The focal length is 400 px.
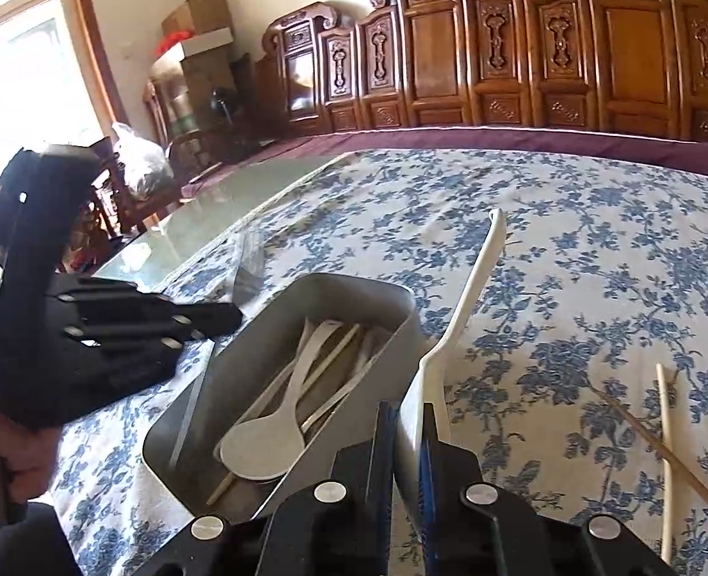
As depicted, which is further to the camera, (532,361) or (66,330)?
(532,361)

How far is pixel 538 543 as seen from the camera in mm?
56

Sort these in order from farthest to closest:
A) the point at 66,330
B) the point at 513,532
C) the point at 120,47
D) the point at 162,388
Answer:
the point at 120,47 → the point at 162,388 → the point at 66,330 → the point at 513,532

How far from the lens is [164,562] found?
55 millimetres

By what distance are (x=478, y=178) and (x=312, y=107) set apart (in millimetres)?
1412

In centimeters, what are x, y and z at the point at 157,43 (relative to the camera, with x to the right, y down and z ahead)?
(-123.5, -148.4, 184.1)

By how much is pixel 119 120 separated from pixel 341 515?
2472 mm

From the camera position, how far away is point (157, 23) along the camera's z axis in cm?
181.1

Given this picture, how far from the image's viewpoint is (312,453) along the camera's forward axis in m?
0.197

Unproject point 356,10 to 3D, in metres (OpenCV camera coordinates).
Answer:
(-0.033, -1.191, 1.390)

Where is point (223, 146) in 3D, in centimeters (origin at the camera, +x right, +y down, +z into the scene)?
(-67.0, -71.1, 182.2)

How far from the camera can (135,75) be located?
180.9 centimetres

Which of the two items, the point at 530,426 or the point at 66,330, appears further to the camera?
the point at 530,426

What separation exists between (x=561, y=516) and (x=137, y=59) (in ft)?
8.593

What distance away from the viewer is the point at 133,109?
73.58 inches

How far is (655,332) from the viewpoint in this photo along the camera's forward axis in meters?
0.239

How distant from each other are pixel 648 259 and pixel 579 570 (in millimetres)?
363

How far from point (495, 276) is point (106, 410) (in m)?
0.431

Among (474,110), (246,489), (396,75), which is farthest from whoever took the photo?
(396,75)

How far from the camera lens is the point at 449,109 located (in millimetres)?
1299

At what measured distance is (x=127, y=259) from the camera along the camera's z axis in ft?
2.497

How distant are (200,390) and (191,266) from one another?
1.191 feet

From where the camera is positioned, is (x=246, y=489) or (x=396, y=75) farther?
(x=396, y=75)
